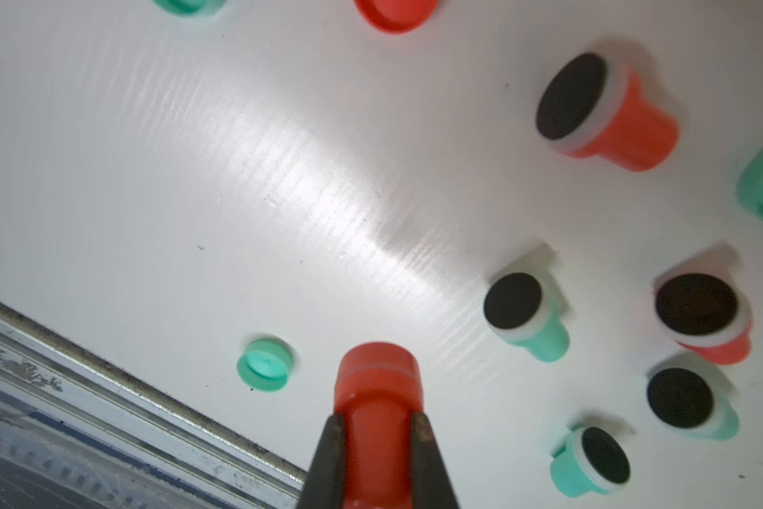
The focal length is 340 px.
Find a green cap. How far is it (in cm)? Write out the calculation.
Pixel: (264, 365)
Endpoints: (241, 356), (289, 375)
Size in the image = √((289 - 241)² + (375 - 356)²) = 52 px
Physical size ≈ 2.6 cm
Depth = focal length × physical size / size in the image = 340 × 2.6 / 52 = 17.0 cm
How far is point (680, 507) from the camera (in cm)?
20.8
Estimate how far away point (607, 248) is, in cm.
13.5
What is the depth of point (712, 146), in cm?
11.6
